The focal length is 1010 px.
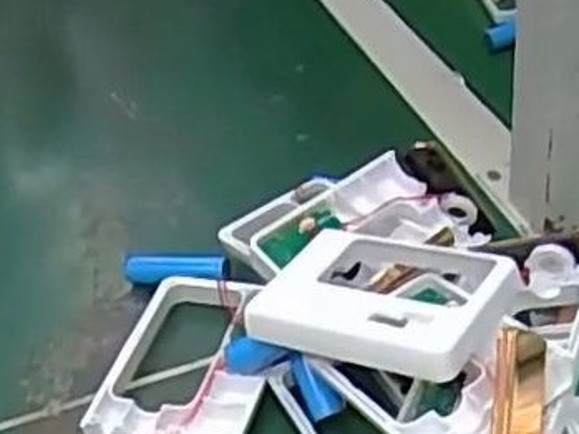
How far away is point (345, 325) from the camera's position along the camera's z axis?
0.385 m

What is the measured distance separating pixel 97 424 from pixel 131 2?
0.530m

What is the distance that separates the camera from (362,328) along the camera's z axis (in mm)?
379

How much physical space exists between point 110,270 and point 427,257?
17.3 centimetres

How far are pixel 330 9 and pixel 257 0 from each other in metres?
0.092

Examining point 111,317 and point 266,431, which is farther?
point 111,317

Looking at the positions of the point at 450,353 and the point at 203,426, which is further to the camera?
the point at 203,426

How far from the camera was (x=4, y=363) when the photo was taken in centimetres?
47.2

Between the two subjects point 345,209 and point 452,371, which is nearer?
point 452,371

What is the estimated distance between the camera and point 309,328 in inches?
15.25

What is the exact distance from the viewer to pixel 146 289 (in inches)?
19.44

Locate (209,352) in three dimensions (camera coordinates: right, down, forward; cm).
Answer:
(-3.6, 6.1, 46.1)

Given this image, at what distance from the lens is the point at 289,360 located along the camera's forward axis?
1.398ft

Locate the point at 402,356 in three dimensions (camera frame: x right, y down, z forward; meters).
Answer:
(0.041, 0.051, 0.368)

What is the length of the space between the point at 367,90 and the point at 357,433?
0.930ft

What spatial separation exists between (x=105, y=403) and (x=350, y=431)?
0.340 ft

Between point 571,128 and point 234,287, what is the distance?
17.3 centimetres

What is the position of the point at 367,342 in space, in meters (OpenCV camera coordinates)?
(0.029, 0.046, 0.376)

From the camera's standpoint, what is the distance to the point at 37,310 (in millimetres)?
501

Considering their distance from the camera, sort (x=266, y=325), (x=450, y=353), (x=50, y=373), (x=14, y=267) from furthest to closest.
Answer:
(x=14, y=267) → (x=50, y=373) → (x=266, y=325) → (x=450, y=353)

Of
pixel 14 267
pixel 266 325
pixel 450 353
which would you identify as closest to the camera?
pixel 450 353

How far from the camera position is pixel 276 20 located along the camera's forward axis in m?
0.743

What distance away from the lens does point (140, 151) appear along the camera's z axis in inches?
24.36
